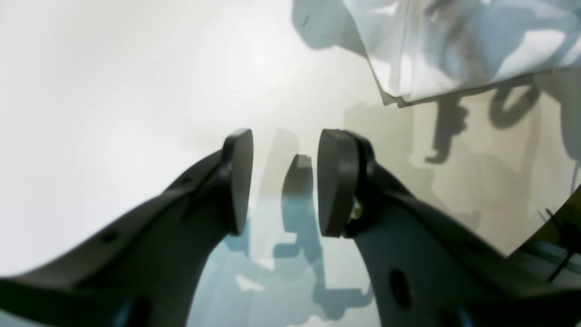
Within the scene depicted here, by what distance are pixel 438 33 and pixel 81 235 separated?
0.244m

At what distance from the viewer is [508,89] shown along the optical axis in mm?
174

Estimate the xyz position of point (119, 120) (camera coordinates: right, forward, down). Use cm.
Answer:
(-9.4, 13.1, -2.4)

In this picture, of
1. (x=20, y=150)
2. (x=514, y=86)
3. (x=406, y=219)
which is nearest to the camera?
(x=406, y=219)

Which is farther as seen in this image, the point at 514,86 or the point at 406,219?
the point at 514,86

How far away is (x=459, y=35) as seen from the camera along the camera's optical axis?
161 millimetres

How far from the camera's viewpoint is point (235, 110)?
0.140m

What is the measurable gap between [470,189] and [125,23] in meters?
0.238

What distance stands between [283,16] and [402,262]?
13.8cm

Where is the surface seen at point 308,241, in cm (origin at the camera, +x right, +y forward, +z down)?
(0.9, 15.7, 4.8)

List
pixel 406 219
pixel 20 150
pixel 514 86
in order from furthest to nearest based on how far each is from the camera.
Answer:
pixel 514 86 > pixel 20 150 > pixel 406 219

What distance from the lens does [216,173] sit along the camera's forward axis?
87 mm

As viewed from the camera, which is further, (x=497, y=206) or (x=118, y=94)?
(x=497, y=206)

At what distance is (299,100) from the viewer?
14.6 centimetres

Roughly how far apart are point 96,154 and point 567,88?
32.3 centimetres

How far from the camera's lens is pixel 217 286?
0.491 feet

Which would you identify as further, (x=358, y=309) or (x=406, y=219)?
(x=358, y=309)

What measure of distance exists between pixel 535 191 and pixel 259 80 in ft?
0.731

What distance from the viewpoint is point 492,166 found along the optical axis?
0.178 m

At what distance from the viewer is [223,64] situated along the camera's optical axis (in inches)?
5.39

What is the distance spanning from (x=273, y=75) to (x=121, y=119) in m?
0.085

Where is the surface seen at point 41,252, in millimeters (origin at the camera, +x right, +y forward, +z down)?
(-136, 130, 46)

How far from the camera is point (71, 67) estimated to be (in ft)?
0.411
